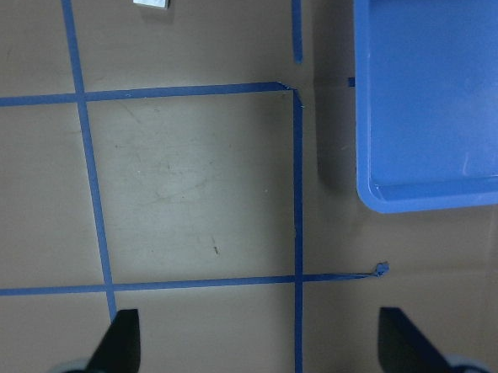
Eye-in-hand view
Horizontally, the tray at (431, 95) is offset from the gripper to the right.
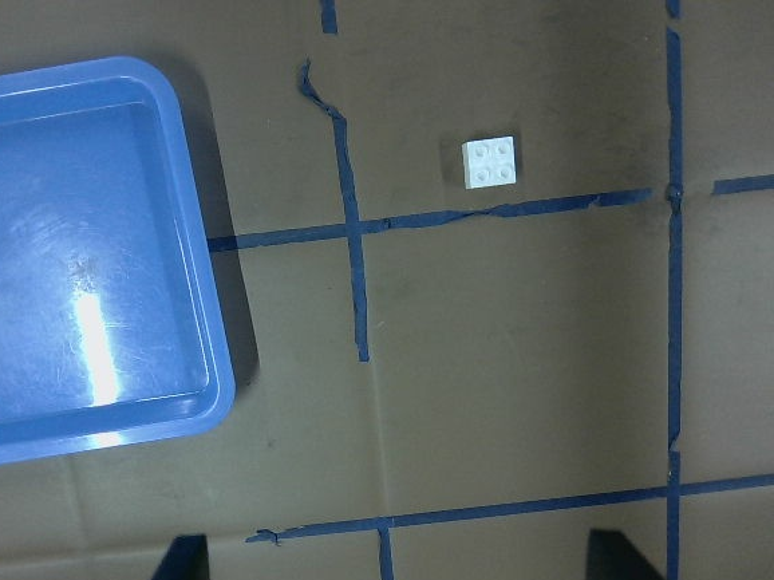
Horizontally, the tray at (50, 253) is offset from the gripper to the left.
